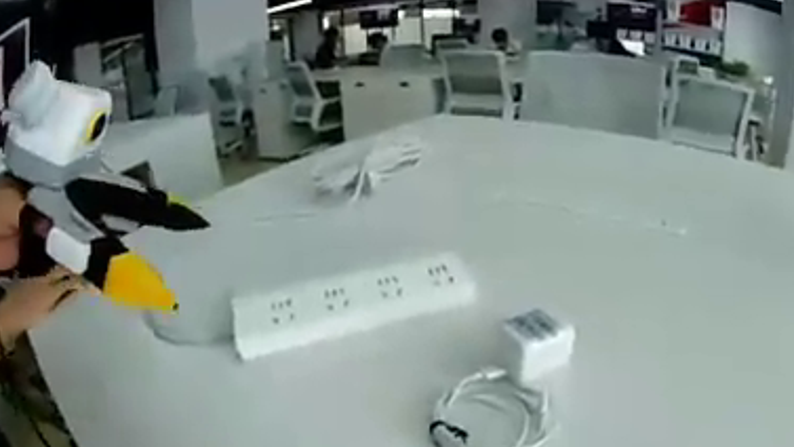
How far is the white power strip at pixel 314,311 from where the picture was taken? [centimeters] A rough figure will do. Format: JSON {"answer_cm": 33}
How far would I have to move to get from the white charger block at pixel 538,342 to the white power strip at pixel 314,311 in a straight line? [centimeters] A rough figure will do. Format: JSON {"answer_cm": 17}
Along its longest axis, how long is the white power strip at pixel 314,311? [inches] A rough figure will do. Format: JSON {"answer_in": 8}
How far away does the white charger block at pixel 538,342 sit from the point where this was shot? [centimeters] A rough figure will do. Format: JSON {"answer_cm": 28}
